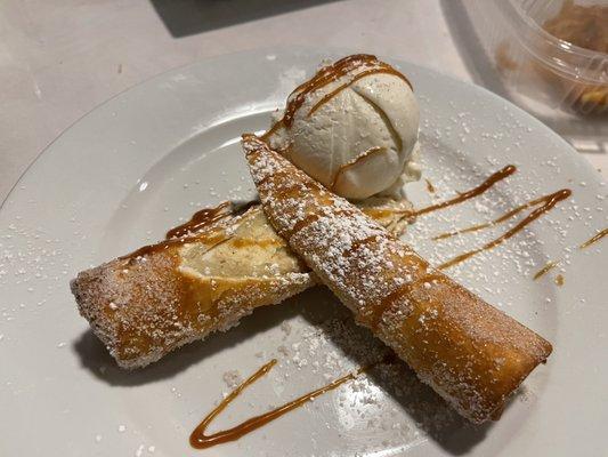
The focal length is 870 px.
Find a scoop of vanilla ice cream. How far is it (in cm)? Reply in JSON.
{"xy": [356, 136], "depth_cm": 35.0}
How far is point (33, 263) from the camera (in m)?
0.331
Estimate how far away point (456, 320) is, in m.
0.310
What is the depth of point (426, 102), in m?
0.408
